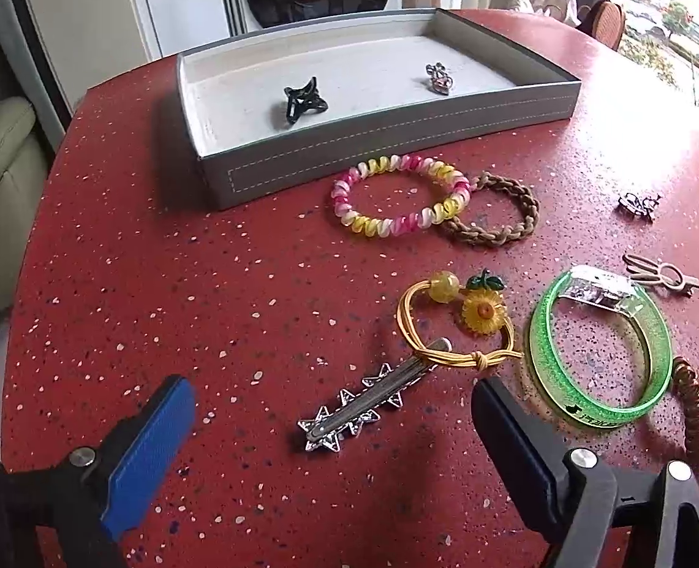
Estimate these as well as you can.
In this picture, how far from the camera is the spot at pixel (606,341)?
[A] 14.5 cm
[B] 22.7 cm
A
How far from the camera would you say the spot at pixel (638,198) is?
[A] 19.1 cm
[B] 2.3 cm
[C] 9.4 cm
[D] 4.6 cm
A
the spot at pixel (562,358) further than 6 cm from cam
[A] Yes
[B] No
A
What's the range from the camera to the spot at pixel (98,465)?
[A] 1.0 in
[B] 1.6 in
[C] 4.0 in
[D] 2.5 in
D
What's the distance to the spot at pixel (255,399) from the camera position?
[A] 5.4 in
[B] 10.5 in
A
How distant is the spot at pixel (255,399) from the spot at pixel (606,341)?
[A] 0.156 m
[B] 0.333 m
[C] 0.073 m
A
